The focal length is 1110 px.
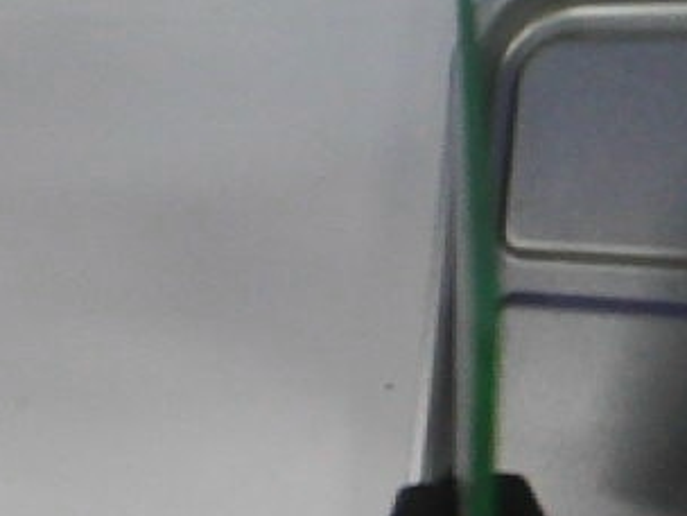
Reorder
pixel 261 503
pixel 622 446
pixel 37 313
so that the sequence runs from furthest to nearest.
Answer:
pixel 37 313 > pixel 261 503 > pixel 622 446

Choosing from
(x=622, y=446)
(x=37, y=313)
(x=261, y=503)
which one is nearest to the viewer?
(x=622, y=446)

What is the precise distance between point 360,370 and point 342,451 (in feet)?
0.047

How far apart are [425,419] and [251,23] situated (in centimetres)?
8.4

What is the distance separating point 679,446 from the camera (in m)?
0.166

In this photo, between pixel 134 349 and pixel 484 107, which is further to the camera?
pixel 134 349

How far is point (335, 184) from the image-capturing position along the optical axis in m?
0.202

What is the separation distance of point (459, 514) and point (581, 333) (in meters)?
0.078

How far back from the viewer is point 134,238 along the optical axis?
0.219m

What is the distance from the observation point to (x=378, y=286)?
19.6cm

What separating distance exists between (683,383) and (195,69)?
111mm

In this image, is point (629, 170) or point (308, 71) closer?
point (629, 170)

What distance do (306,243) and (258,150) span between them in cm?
2.1

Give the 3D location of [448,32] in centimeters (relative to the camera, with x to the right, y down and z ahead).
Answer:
(1.9, -4.0, 19.7)

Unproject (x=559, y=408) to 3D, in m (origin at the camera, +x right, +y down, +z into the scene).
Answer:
(0.034, 0.024, 0.175)

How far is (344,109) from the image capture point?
204mm

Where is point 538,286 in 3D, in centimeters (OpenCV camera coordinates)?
(3.2, 0.5, 18.0)

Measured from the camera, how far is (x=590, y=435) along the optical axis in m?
0.172

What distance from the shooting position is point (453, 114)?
7.62 inches

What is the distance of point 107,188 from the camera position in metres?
0.224

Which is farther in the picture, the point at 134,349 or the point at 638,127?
the point at 134,349

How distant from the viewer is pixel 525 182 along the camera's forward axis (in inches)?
7.22
